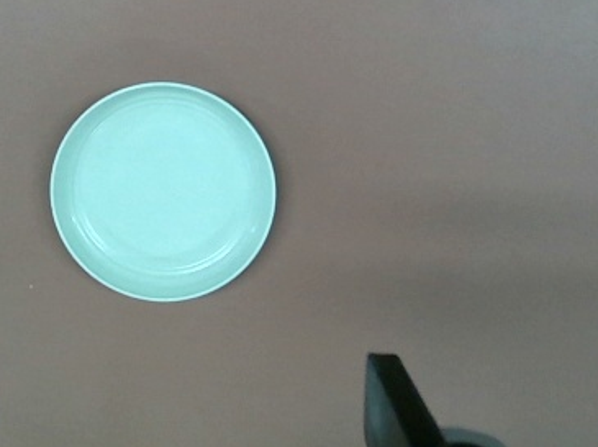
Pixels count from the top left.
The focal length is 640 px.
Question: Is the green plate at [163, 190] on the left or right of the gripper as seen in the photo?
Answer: Relative to my fingers, the green plate at [163, 190] is on my left.

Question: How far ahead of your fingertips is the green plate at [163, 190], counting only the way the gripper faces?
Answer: In the pointing direction, the distance still to close between the jaws and the green plate at [163, 190] is 41.5 centimeters.

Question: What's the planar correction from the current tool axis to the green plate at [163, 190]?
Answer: The sideways and vertical offset from the gripper's axis to the green plate at [163, 190] is 4.4 centimeters left and 3.8 centimeters down.

